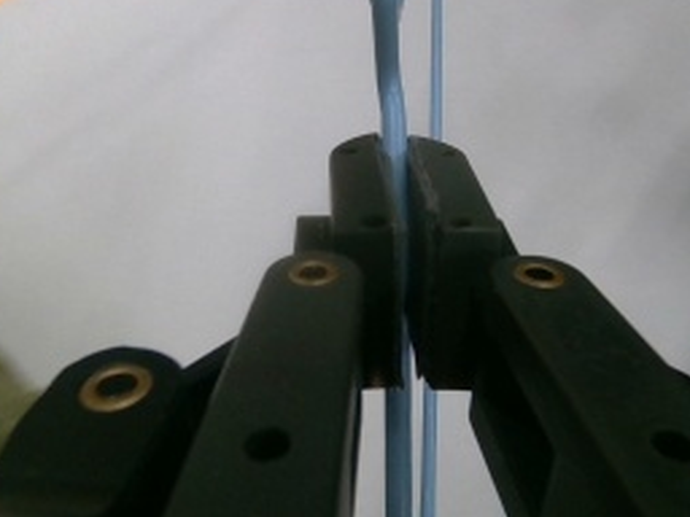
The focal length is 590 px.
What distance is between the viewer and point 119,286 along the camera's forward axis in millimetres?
319

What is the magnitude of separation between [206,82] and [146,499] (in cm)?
35.3

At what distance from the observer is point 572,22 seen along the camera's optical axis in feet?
1.46

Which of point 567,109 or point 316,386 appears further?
point 567,109

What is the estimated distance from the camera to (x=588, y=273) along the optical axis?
366 millimetres

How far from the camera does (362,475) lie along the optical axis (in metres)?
0.30

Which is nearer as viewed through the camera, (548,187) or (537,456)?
(537,456)

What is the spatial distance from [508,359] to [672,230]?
0.37m

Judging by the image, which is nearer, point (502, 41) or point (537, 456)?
point (537, 456)

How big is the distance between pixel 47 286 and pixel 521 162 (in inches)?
11.71

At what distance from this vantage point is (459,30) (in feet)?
1.39

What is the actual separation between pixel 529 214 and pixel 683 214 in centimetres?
11.5

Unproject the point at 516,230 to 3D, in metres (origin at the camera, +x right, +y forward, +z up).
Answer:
(0.109, 0.369, 0.018)

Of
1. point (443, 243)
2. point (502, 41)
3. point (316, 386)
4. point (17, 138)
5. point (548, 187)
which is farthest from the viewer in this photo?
point (502, 41)

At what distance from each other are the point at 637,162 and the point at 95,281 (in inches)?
14.17

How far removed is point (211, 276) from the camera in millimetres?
328

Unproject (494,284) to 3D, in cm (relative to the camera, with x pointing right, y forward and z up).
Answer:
(2.0, 7.9, -0.3)

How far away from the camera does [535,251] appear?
0.36 metres

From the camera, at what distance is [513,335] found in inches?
2.85

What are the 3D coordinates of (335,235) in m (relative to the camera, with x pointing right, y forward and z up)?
(-0.001, 0.089, 0.004)

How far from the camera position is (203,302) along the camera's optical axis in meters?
0.32

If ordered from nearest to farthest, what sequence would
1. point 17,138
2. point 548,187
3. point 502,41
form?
point 17,138, point 548,187, point 502,41

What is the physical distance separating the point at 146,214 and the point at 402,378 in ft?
0.90
